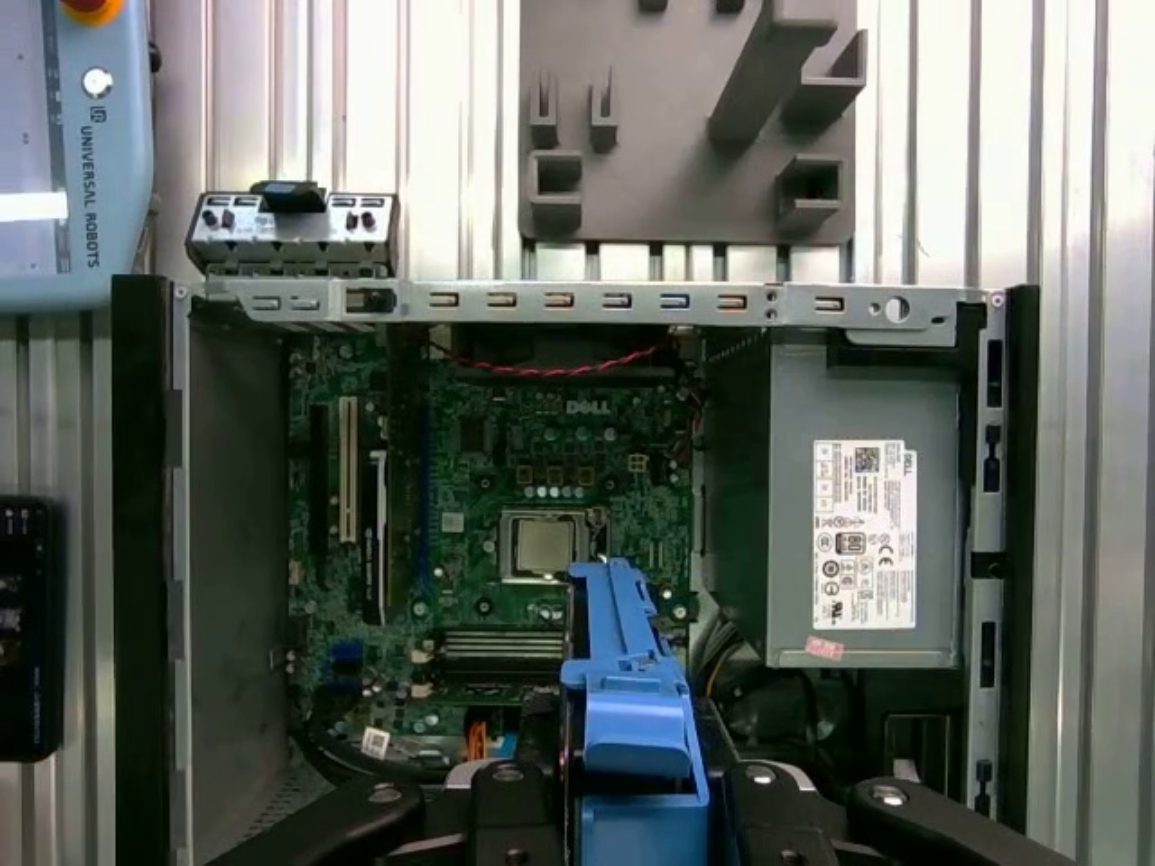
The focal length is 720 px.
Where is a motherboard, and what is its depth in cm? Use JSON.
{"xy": [452, 482], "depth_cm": 43.0}
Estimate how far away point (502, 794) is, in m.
0.101
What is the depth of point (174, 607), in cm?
27.8
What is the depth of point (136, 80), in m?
0.399
